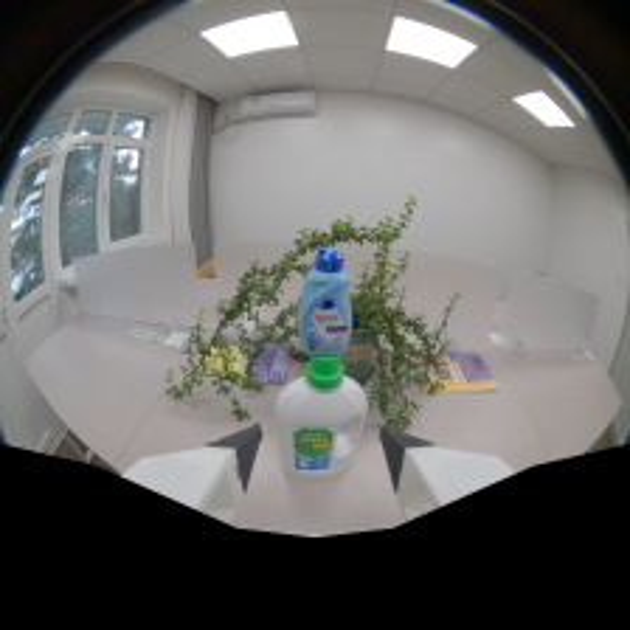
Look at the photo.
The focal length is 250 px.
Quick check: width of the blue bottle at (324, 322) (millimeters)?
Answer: Around 44 millimeters, I'd say.
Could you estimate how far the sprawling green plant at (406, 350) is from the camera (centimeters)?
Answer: The depth is 54.2 centimeters.
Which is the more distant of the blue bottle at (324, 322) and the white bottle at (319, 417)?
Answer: The white bottle is farther.
